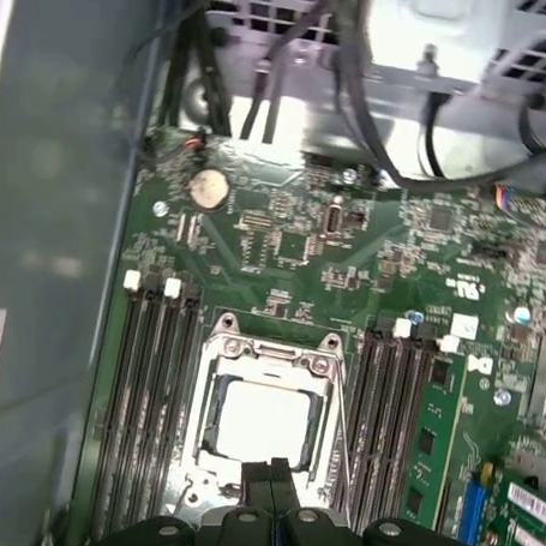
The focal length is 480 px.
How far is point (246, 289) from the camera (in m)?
0.250
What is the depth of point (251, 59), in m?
0.270
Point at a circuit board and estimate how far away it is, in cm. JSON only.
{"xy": [307, 251], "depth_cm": 25.0}
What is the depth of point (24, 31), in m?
0.128
